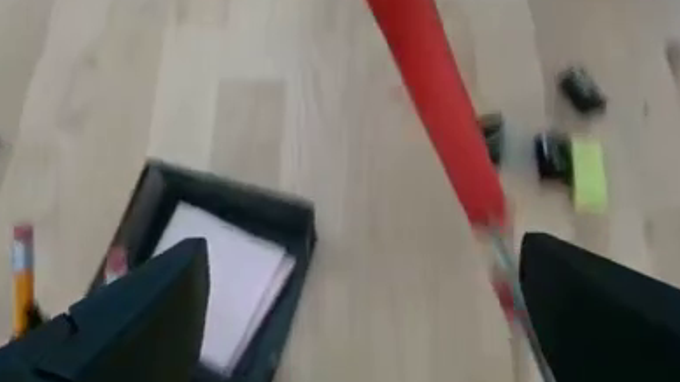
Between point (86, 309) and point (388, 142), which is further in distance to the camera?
point (388, 142)

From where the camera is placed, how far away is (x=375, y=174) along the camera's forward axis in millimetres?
373

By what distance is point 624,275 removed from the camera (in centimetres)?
8.7

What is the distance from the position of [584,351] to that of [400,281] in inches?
10.24

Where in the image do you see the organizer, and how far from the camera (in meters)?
(288, 221), 0.337 meters

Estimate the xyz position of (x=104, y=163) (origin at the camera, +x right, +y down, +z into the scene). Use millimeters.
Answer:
(-157, -18, 369)

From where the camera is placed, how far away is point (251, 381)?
0.301 m

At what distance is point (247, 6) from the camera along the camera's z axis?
0.421 m

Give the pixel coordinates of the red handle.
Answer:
[400, 28]

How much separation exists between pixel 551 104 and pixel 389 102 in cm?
11.1

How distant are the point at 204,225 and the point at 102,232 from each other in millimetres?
70

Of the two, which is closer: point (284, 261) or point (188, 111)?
point (284, 261)

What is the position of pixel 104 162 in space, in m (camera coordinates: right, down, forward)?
(-0.157, -0.019, 0.369)

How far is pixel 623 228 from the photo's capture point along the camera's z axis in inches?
14.33

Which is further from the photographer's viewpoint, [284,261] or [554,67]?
[554,67]

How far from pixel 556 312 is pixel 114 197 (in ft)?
1.054

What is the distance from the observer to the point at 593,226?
36.4cm

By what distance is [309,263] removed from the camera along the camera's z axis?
346 millimetres

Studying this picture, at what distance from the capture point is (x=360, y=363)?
12.94 inches
